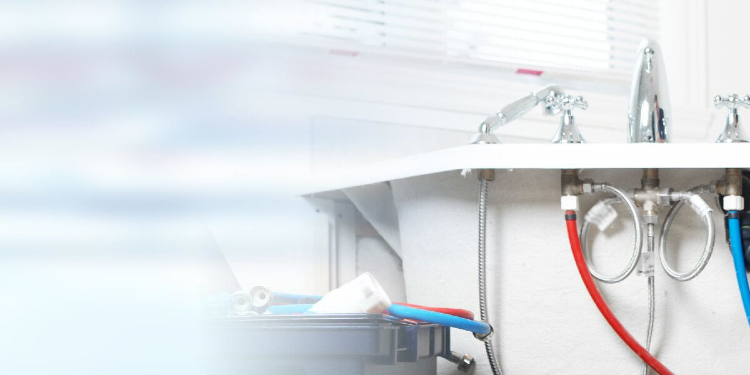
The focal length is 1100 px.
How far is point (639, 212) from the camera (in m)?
1.525
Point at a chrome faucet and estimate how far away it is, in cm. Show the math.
Location: (649, 97)
Edges: (648, 142), (650, 39)
Span in the image = √((650 − 648)² + (142 − 39)²) = 103 px
Actual span ≈ 16.6 cm
Distance from the camera = focal length × actual span ÷ span in the image = 1100 × 16.6 ÷ 103 = 177.3 cm
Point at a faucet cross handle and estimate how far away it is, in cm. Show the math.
Location: (567, 117)
Edges: (563, 94), (570, 142)
Span in the image = √((570 − 563)² + (142 − 94)²) = 49 px
Actual span ≈ 7.9 cm
Distance from the camera = focal length × actual span ÷ span in the image = 1100 × 7.9 ÷ 49 = 177.3 cm
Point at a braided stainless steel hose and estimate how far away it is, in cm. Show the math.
Location: (635, 238)
Edges: (611, 283), (621, 189)
Span in the image = √((621 − 611)² + (283 − 189)²) = 95 px
Actual span ≈ 12.7 cm
Distance from the camera = focal length × actual span ÷ span in the image = 1100 × 12.7 ÷ 95 = 147.1 cm
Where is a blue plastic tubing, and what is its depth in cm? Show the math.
Location: (405, 315)
Edges: (268, 307), (489, 325)
Span in the image = √((489 − 268)² + (325 − 307)²) = 222 px
Actual span ≈ 28.1 cm
Distance from the camera = focal length × actual span ÷ span in the image = 1100 × 28.1 ÷ 222 = 139.2 cm
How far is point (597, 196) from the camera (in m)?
1.547
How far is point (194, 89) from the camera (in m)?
0.770
